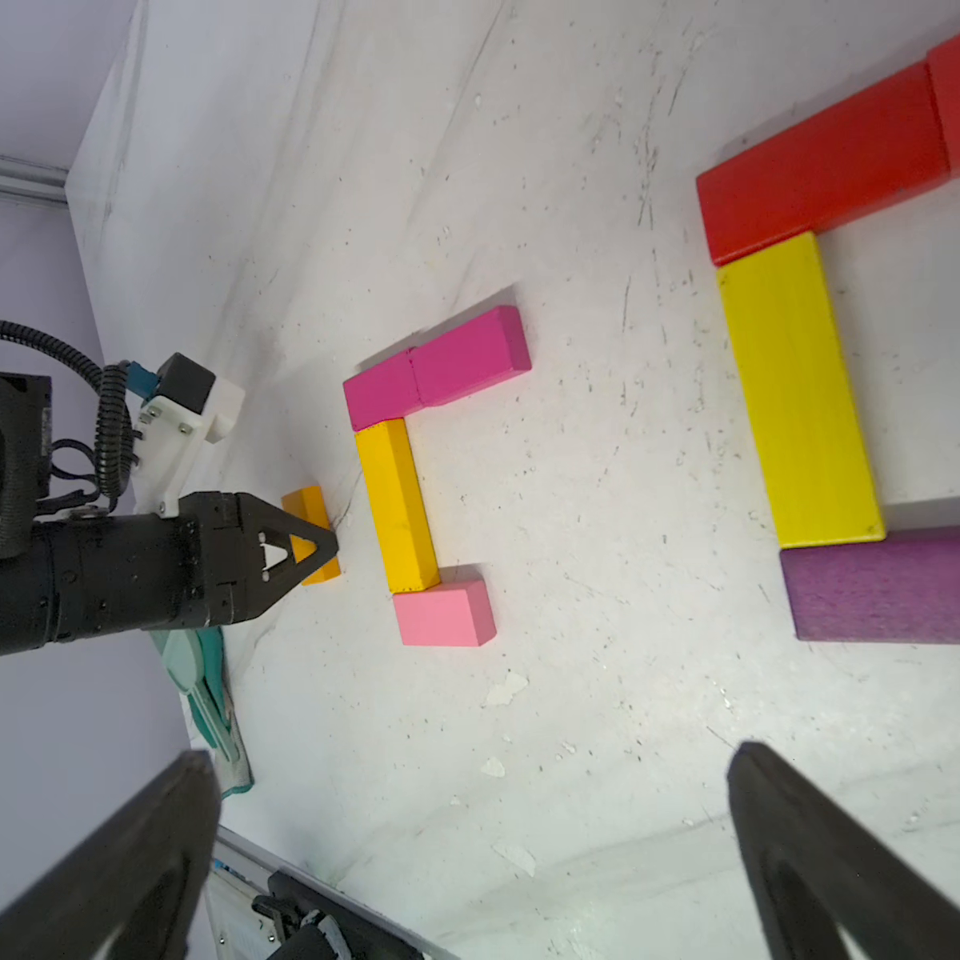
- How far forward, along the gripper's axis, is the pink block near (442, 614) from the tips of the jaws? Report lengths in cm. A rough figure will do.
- Approx. 17 centimeters.
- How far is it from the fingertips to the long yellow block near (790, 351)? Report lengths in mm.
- Approx. 154 millimeters.
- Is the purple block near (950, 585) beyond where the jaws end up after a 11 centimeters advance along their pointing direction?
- No.
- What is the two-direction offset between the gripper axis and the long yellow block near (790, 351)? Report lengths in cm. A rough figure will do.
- 10 centimeters to the right, 4 centimeters up.
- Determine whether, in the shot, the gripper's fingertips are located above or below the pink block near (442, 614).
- Below.
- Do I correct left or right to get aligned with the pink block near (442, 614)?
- Left.
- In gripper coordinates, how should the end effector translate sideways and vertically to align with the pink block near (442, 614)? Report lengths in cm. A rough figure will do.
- 2 centimeters to the left, 11 centimeters down.
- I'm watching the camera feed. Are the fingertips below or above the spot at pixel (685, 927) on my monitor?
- Above.
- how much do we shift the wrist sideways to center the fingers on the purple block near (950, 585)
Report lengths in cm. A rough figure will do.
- 14 centimeters to the right.
